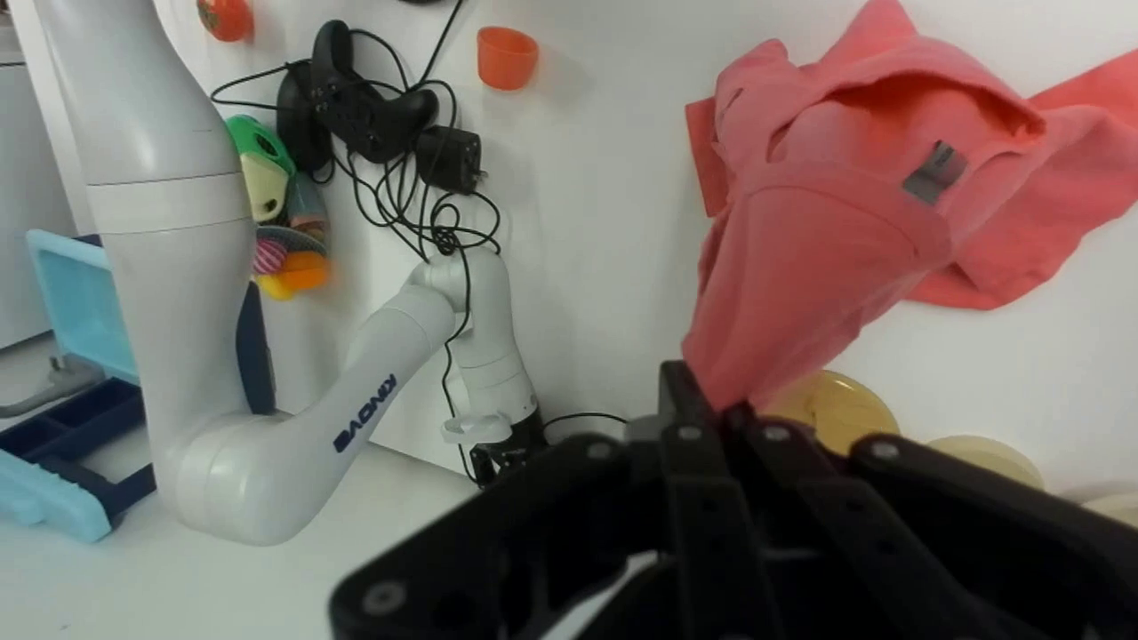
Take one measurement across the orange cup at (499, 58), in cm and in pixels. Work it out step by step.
Real size ≈ 5.7 cm
Edge pixels: (477, 58), (537, 58)
Apparent size = 537 - 477 = 60 px
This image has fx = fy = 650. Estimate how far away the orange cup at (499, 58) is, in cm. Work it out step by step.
Depth = focal length × real size / apparent size = 650 × 5.7 / 60 = 61.8 cm
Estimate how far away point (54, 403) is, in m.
1.112
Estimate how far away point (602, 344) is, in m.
0.756
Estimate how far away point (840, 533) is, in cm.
9.1
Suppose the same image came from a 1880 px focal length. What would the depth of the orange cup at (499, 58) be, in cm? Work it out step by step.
Depth = focal length × real size / apparent size = 1880 × 5.7 / 60 = 178.6 cm
